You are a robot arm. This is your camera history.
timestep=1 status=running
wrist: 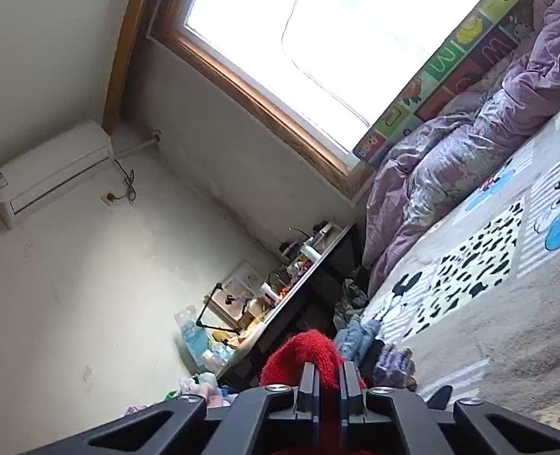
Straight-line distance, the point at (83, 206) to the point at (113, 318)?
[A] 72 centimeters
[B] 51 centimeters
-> [A]
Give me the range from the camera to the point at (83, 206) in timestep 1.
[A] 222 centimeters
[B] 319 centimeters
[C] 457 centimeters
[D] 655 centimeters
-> [A]
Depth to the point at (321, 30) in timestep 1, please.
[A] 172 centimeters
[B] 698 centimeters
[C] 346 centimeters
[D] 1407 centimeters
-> [A]
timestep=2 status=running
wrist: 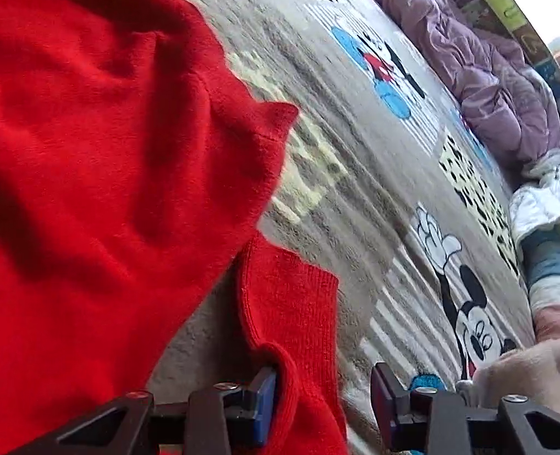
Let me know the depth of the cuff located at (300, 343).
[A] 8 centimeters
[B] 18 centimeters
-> [B]
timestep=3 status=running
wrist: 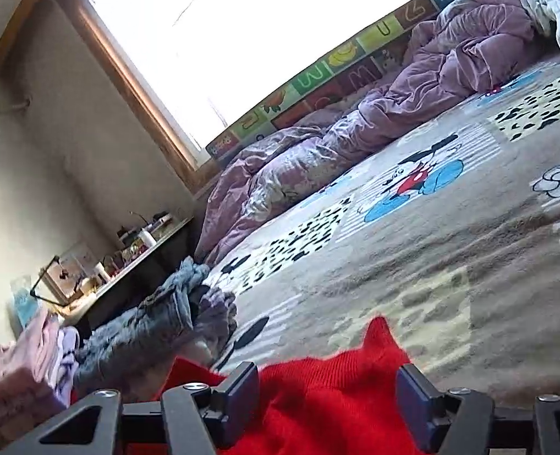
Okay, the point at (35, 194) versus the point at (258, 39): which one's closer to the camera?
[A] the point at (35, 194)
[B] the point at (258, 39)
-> [B]
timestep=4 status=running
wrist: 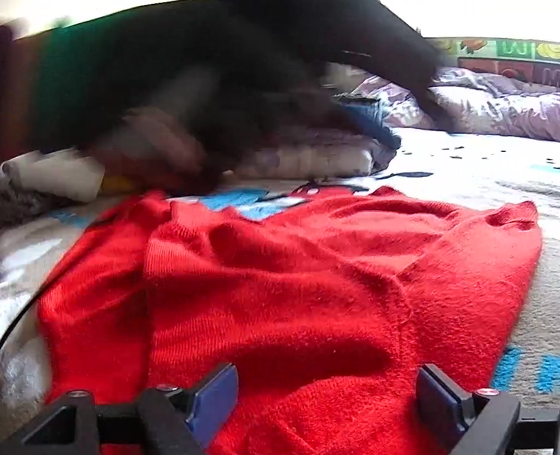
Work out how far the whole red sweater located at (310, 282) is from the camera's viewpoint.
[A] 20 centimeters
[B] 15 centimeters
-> [A]
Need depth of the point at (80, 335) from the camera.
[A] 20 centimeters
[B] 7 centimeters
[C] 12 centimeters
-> [A]
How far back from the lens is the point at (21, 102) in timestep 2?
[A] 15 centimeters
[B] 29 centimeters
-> [A]
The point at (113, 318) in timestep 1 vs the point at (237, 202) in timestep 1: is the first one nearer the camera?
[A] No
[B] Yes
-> [B]
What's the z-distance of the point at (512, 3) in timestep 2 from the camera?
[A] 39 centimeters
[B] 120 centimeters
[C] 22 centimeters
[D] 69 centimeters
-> [B]
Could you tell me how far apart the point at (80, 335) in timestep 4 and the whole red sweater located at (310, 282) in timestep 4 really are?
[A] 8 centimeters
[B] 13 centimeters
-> [B]
